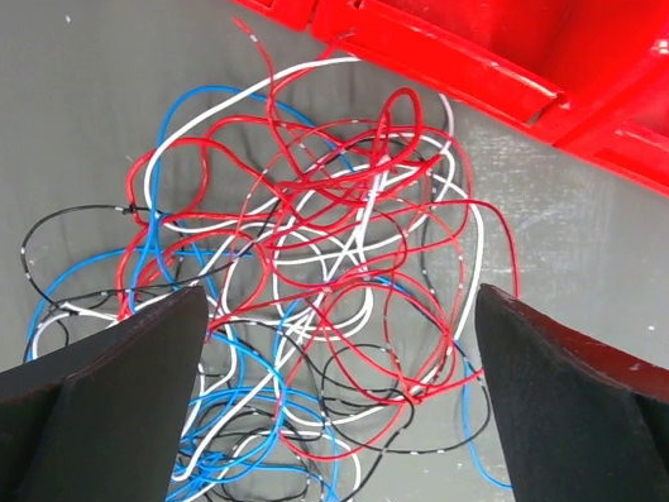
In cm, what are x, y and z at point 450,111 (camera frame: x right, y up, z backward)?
(5.8, 7.0, -24.5)

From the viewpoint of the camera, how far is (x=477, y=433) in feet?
1.012

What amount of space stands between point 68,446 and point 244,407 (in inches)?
8.97

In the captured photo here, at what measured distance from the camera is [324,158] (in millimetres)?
247

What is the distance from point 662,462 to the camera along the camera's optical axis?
63 millimetres

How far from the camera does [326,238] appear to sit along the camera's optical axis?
0.862 ft

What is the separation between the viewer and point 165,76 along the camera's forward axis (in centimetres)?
23.5

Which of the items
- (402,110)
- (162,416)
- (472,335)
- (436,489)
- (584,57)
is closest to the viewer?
(162,416)

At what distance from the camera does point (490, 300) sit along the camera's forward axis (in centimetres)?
13.4

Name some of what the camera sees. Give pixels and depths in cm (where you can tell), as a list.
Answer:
- cables [304,273]
- red tray [492,6]: 22.7 cm

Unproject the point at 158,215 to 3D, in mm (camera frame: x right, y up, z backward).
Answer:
(-90, 18, -251)

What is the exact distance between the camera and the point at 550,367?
0.096 metres

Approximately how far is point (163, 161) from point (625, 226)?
249 millimetres

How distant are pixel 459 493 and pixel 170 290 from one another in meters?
0.225

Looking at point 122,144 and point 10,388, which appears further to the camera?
point 122,144

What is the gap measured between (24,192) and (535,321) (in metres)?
0.251

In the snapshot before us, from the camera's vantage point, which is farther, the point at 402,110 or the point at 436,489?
the point at 436,489

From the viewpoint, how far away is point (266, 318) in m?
0.278
